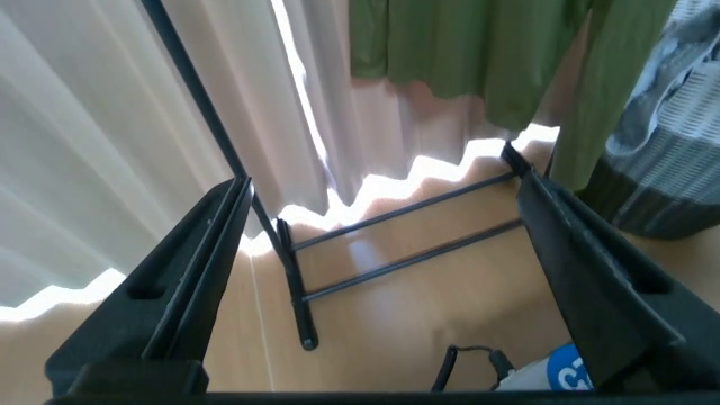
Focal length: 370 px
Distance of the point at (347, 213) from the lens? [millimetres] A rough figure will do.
1096 mm from the camera.

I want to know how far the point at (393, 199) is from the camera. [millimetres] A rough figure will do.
I'd estimate 1098 mm.

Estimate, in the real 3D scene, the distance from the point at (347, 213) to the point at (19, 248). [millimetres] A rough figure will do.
I'd say 820 mm.

